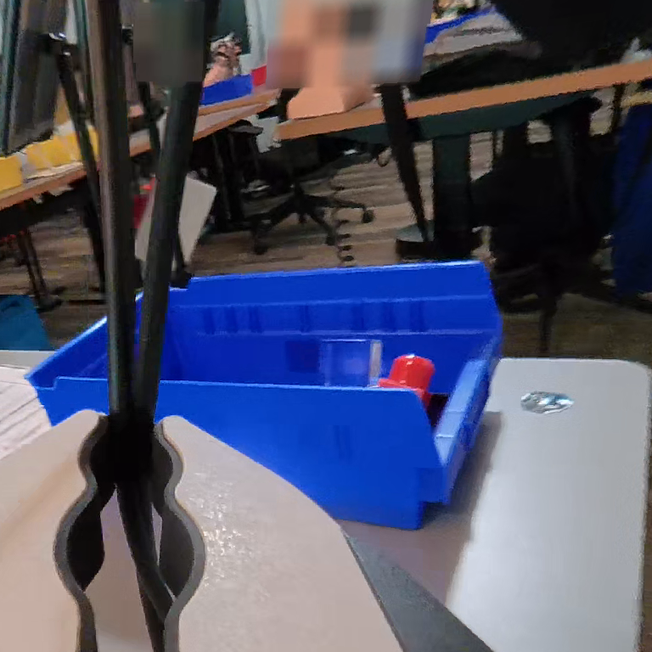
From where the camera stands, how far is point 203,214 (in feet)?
11.192

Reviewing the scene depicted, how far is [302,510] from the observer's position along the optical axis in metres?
0.098

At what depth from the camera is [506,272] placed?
2.465m

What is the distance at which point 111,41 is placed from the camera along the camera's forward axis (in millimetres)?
110

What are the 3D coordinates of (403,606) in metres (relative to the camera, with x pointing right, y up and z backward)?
(0.009, -0.034, -0.083)

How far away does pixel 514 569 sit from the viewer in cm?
39.4

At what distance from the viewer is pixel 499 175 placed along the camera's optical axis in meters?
2.370

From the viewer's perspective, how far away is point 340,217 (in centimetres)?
431.8

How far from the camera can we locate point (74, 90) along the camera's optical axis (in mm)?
1145

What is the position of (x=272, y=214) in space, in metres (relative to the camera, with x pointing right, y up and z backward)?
(-0.353, 0.577, -4.036)

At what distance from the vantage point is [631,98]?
165.4 centimetres

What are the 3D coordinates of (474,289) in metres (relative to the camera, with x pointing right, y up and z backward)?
(0.098, 0.019, -0.571)
